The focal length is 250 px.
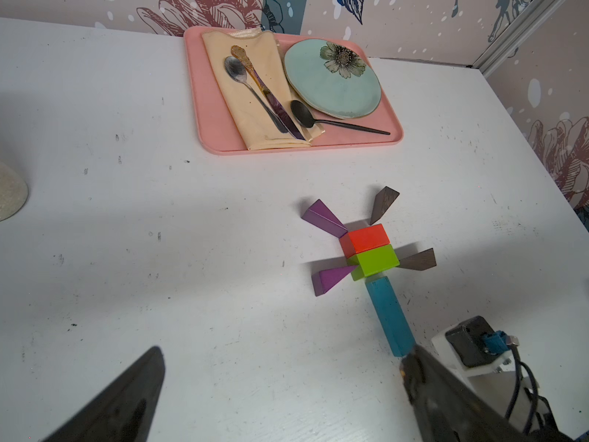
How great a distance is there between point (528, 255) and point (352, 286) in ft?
1.202

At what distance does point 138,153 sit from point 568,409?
688 millimetres

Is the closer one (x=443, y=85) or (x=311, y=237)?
(x=311, y=237)

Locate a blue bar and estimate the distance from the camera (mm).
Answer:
(388, 318), 331 mm

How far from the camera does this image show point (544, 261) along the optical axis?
18.79 inches

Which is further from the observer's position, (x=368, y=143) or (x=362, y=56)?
(x=362, y=56)

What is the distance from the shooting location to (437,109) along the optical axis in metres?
0.572

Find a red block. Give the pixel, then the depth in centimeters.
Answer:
(367,238), 35.1 centimeters

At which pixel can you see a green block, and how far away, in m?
(376,260), 0.341 m

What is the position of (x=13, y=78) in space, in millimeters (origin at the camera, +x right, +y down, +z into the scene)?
(-386, -183, 320)

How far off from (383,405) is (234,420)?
174 millimetres

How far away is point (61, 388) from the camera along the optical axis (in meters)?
0.224

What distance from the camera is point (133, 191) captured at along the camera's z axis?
1.019 feet

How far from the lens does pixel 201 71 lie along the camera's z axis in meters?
0.411

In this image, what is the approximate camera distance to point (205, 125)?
37.5cm

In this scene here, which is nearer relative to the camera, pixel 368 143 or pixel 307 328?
pixel 307 328

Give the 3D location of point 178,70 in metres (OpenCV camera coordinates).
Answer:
(-0.196, -0.237, 0.406)

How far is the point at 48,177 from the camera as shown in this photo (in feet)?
0.941

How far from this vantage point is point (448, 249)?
423 mm

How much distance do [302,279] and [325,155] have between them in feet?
0.677
